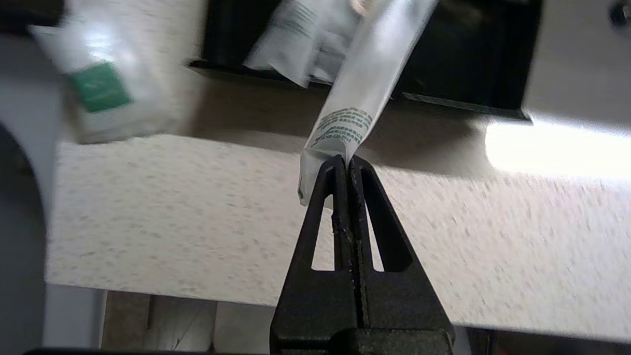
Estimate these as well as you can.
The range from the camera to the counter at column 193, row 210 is 9.9 inches.
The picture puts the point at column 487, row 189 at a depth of 10.4 inches.
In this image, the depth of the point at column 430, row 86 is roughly 9.7 inches.
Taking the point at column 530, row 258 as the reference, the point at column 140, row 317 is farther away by 9.9 inches.
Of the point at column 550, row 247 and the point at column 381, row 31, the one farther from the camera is the point at column 550, row 247.
